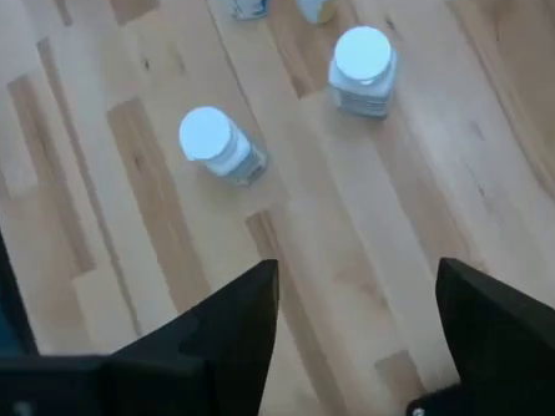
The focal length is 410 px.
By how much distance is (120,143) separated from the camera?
406 millimetres

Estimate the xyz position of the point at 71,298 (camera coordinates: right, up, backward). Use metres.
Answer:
(-0.193, -0.086, -0.404)

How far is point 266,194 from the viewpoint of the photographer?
0.368 meters

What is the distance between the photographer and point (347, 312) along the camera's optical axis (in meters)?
0.343

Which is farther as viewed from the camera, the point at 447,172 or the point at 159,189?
the point at 159,189

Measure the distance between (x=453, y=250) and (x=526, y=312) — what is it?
0.914ft

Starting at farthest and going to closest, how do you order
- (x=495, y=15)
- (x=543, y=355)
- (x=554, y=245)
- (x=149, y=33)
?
(x=149, y=33), (x=495, y=15), (x=554, y=245), (x=543, y=355)

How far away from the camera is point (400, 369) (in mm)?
328

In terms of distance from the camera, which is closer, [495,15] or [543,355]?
[543,355]

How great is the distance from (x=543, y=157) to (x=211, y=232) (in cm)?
29.6

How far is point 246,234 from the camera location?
369 mm

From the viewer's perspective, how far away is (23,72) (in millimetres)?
437

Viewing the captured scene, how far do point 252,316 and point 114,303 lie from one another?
0.352m

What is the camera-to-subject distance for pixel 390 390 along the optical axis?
329mm

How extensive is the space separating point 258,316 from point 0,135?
45.5 cm

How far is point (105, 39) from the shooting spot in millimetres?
420

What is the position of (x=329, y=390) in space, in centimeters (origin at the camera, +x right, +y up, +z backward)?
(4.5, -15.6, -34.1)

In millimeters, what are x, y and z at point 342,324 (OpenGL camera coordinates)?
(57, -100, -343)

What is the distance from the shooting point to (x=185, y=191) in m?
0.387

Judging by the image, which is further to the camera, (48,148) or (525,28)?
(48,148)

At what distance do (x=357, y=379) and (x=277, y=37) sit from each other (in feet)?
1.032

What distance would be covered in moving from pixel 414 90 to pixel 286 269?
0.195 metres

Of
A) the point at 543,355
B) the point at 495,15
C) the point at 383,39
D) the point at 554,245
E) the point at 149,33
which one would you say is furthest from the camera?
the point at 149,33
